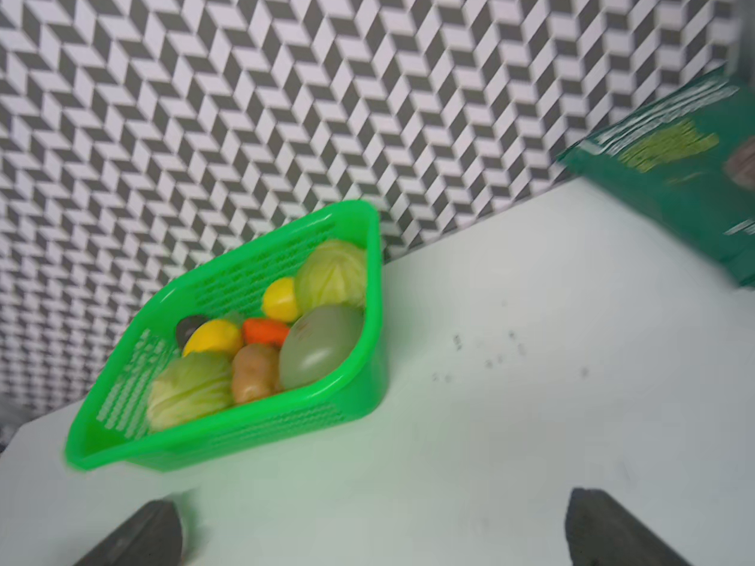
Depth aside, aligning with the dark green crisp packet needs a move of 320 millimeters to the right and 4 millimeters up.
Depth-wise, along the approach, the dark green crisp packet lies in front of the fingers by 263 millimeters.
